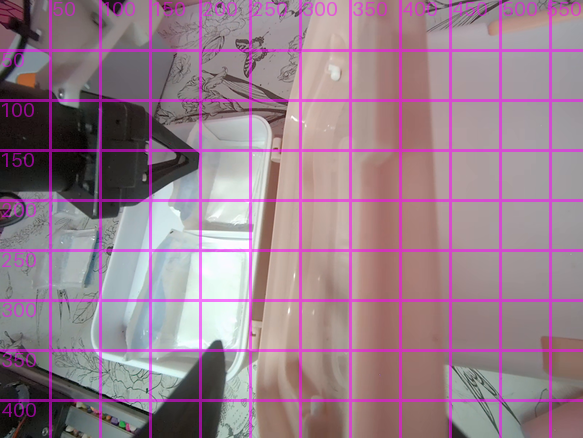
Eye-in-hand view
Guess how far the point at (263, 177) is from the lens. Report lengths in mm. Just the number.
223
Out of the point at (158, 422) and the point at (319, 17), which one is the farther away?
point at (319, 17)
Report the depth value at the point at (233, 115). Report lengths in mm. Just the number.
424
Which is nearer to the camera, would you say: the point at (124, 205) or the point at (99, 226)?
point at (124, 205)
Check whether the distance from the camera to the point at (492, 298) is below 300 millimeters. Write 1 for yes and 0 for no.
1
